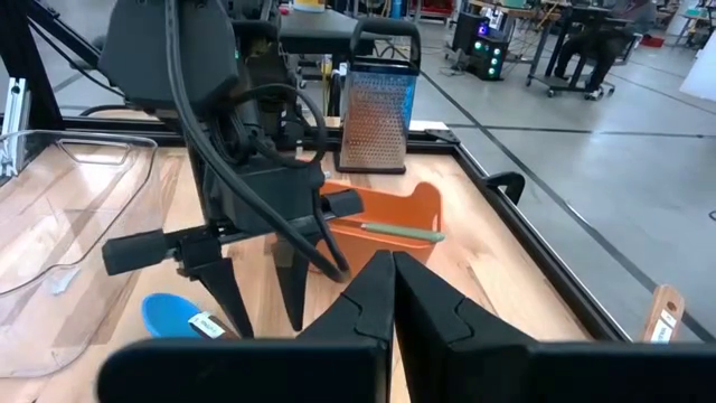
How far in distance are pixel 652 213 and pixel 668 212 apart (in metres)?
0.14

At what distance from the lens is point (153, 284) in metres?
0.39

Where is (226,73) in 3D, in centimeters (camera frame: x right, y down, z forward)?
(-6.6, -6.5, 18.3)

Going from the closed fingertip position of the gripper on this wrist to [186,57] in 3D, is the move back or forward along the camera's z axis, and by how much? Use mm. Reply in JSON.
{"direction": "forward", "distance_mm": 71}

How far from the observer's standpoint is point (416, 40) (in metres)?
0.57

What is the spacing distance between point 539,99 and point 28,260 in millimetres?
4881

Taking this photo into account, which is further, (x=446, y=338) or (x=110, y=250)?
(x=110, y=250)

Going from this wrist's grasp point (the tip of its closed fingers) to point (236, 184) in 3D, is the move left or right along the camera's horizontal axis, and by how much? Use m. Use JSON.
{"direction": "left", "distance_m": 0.072}

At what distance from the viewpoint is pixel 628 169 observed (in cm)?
294.3

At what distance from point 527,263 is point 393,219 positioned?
7.47 inches

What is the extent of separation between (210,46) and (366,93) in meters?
0.42

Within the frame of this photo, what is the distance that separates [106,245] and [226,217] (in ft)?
0.23

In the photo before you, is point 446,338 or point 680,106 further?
point 680,106

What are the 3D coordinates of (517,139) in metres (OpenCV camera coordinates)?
(1.411, -0.564, 3.234)

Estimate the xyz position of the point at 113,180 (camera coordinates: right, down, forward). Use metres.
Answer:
(-0.368, -0.033, 0.543)

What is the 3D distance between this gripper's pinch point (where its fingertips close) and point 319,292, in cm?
31.4

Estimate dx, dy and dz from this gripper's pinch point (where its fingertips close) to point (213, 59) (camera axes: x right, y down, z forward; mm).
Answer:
(-83, -90, 73)

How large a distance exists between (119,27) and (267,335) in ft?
0.92

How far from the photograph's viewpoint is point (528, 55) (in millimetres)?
5052

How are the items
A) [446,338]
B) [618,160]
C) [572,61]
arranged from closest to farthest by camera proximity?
1. [446,338]
2. [618,160]
3. [572,61]

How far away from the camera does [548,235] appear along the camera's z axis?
2.07 m

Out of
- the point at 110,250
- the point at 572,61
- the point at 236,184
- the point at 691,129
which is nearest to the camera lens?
the point at 236,184

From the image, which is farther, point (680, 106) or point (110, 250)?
point (680, 106)

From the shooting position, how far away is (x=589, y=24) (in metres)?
4.08

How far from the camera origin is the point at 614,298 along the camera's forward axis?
5.601 ft

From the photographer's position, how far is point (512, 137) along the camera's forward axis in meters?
3.25

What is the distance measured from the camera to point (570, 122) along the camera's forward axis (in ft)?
12.34
